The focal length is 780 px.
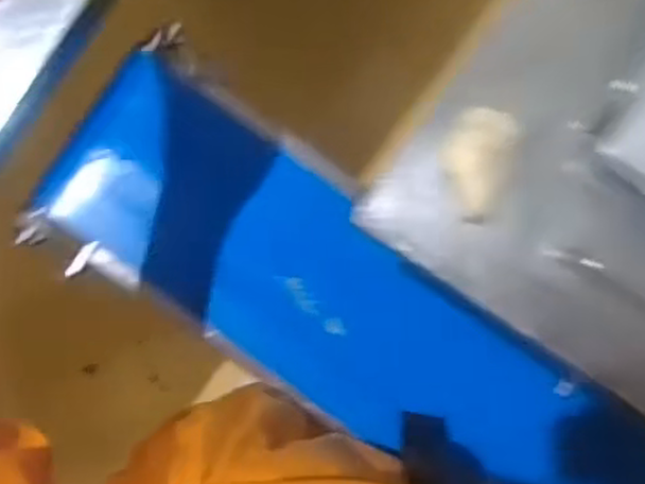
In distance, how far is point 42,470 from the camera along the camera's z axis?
0.347 metres

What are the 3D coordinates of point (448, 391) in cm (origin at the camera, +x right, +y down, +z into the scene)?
(14.1, 17.6, 92.3)

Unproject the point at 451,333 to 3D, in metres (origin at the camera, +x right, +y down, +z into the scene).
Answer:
(0.143, 0.110, 0.928)

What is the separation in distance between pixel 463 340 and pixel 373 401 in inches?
4.87

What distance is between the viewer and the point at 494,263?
0.468 meters

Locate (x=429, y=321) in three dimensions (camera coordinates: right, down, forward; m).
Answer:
(0.118, 0.095, 0.928)

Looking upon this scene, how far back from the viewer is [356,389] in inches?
36.37

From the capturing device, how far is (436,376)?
928mm

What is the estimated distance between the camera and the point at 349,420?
0.930 meters

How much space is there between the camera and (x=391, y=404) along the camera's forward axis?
924mm

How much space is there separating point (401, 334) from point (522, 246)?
46.6 centimetres

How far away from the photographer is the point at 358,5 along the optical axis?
4.796 ft

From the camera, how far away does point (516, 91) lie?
58.4cm

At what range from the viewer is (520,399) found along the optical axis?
0.906 metres
